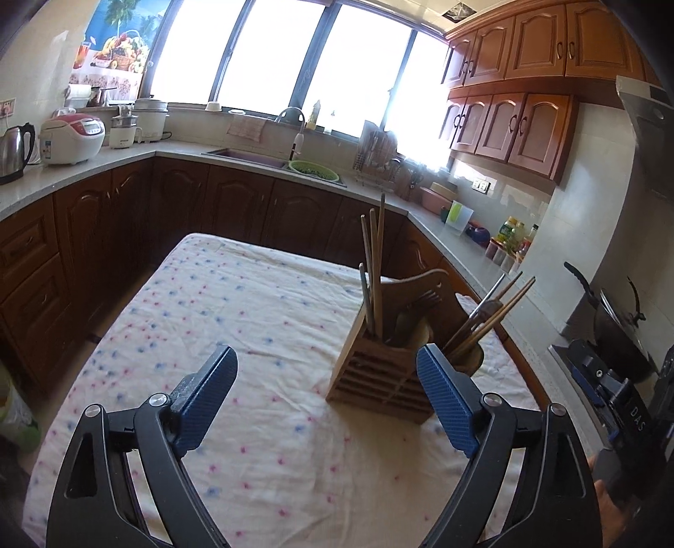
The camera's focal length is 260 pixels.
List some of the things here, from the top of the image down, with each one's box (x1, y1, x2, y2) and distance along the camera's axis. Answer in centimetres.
white rice cooker: [133, 98, 168, 142], 114.0 cm
pink towel: [227, 114, 267, 143], 150.9 cm
green basket: [288, 161, 340, 183], 141.7 cm
wooden chopstick: [369, 208, 383, 340], 23.2 cm
condiment bottle: [495, 216, 518, 244], 111.5 cm
condiment bottle: [506, 222, 525, 253], 104.7 cm
wooden chopstick: [449, 277, 535, 362], 25.6 cm
wooden utensil holder: [326, 306, 484, 424], 26.8 cm

